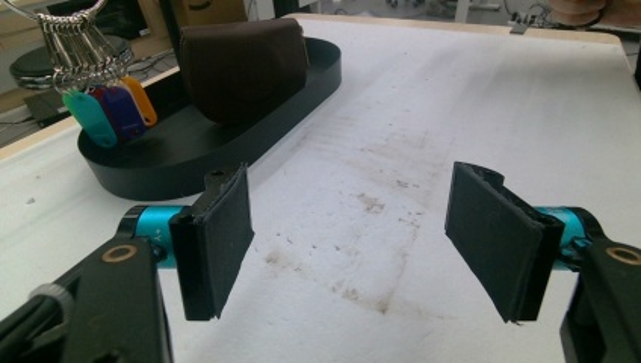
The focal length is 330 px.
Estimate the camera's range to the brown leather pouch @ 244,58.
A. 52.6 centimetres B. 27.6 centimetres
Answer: B. 27.6 centimetres
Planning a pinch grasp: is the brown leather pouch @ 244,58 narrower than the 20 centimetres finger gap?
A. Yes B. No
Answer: A. Yes
